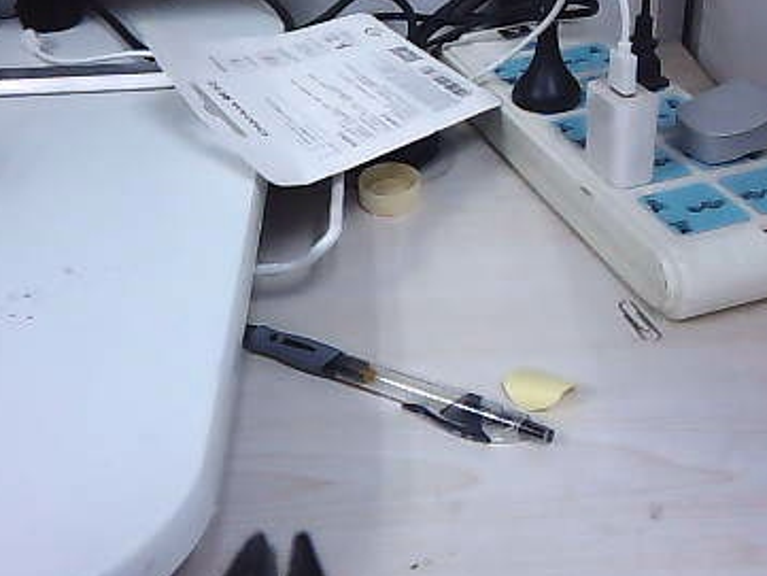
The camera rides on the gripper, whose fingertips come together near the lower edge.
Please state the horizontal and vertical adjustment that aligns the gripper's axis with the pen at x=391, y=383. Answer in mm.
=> 12 mm right, 184 mm down.
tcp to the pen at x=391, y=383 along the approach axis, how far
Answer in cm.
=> 21.6 cm.
